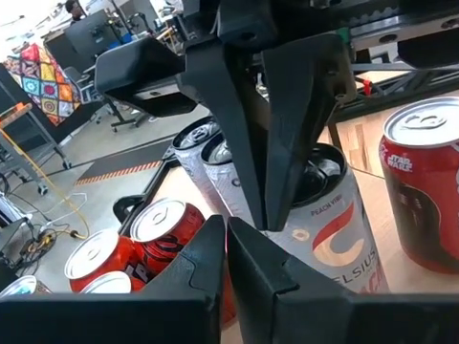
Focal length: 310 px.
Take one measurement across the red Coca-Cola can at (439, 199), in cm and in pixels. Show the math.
Physical size ~ 12.7 cm
Opposite edges: (439, 98), (439, 271)
Size in the image = 271 - 98 = 173 px
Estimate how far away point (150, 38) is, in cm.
15.8
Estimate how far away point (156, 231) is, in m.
0.247
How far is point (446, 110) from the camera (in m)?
0.197
